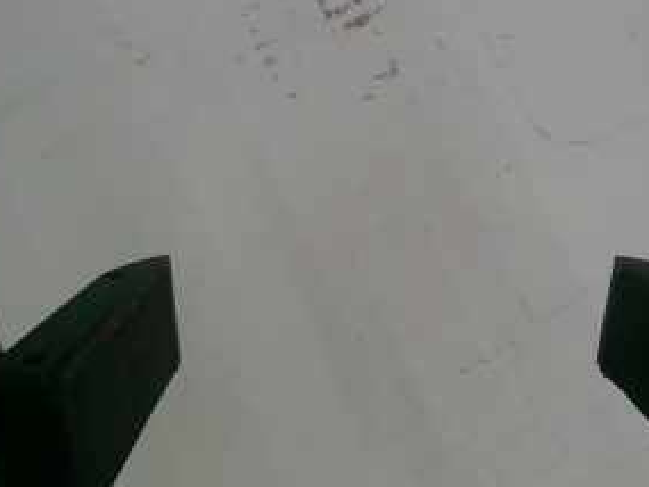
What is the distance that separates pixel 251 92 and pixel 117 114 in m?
0.072

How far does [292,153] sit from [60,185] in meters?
0.122

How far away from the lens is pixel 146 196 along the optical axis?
0.861ft

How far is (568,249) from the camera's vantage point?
26.6 cm

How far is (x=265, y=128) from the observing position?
0.268 metres

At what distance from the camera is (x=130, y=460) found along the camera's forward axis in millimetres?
248

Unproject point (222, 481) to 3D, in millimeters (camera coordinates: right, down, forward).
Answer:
(-51, 119, 248)

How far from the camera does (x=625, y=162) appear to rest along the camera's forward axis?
272 millimetres

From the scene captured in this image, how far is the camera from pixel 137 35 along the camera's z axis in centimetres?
27.2

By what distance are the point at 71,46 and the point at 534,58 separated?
0.835ft

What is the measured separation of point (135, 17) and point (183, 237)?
124 millimetres

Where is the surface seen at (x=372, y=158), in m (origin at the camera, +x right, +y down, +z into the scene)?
(0.026, -0.046, 0.268)

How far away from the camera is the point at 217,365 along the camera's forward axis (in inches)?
10.00

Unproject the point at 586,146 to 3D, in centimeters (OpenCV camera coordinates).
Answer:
(14.7, -5.4, 27.2)

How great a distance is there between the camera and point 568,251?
10.46 inches

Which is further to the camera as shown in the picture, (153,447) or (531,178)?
(531,178)

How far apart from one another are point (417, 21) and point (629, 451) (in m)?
0.261

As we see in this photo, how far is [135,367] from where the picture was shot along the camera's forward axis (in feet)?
0.257

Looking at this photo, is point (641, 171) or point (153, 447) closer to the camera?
point (153, 447)

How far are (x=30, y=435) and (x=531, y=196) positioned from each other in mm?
261
